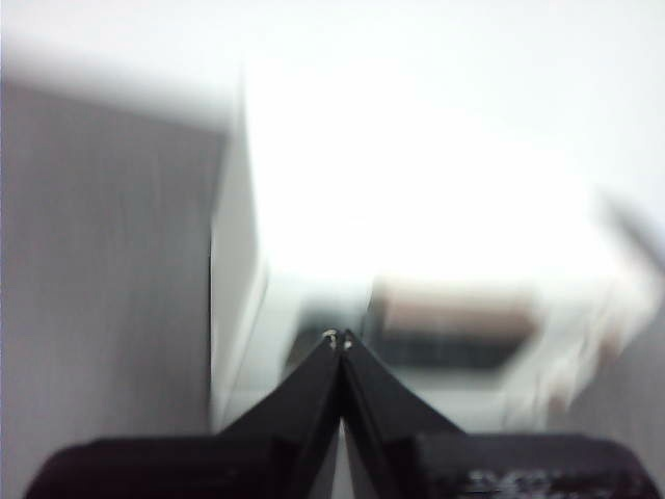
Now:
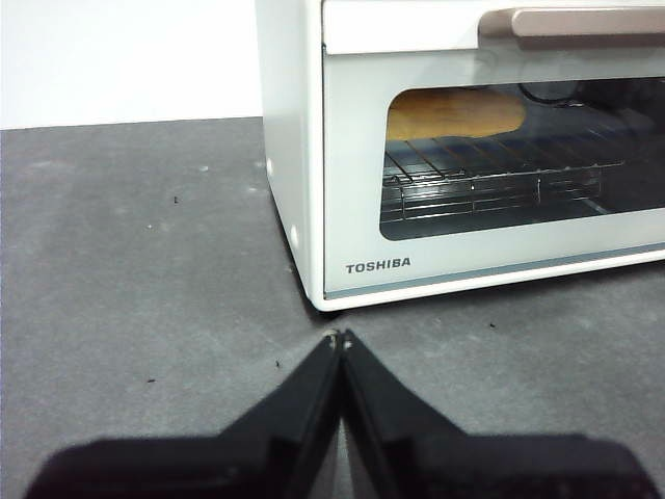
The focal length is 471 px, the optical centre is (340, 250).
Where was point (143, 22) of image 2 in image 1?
[132, 30]
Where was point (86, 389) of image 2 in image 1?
[27, 431]
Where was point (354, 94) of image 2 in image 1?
[276, 305]
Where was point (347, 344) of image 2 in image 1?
on the gripper
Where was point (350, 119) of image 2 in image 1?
[270, 316]
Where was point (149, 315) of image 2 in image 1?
[83, 365]
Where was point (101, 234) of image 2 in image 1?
[52, 261]
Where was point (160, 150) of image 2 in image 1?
[119, 159]
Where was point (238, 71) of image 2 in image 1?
[210, 95]
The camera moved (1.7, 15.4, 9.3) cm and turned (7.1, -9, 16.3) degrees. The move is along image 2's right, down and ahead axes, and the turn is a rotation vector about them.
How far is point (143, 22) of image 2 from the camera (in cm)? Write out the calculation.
In image 1: (132, 30)
Lens distortion: small
Corrected for the turn = (132, 30) rotated by (-7.1, 9, -16.3) degrees = (181, 157)
Parallax in y = 157 - 22 = 135 px
Pixels from centre = 157 - 250 = -93 px
Depth = (focal length * move down - pixels from centre * move ahead) / parallax = (471 * 15.4 - (-93) * 9.3) / 135 = (7253.4 - (-864.9)) / 135 = 8118.3 / 135 = 60.1 cm
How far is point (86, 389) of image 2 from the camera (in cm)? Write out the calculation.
In image 1: (27, 431)
Lens distortion: small
Corrected for the turn = (27, 431) rotated by (-7.1, 9, -16.3) degrees = (175, 555)
Parallax in y = 555 - 389 = 166 px
Pixels from centre = 555 - 250 = 305 px
Depth = (focal length * move down - pixels from centre * move ahead) / parallax = (471 * 15.4 - 305 * 9.3) / 166 = (7253.4 - 2836.5) / 166 = 4416.9 / 166 = 26.6 cm
